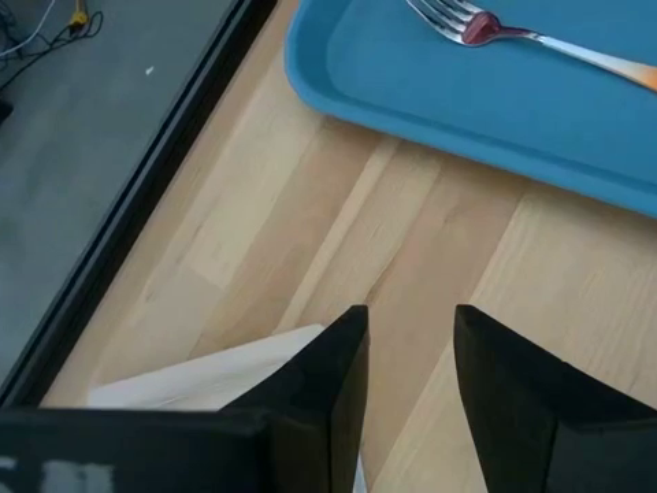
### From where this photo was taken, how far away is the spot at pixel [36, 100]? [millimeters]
Approximately 2207 mm.

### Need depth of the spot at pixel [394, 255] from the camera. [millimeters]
Somewhere near 246 mm.

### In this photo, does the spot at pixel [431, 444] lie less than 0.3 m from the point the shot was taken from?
Yes

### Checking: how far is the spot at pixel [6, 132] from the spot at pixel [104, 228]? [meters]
It's about 2.404 m.

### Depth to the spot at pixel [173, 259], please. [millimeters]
It's 320 mm away.

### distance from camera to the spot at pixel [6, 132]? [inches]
About 88.5 in.

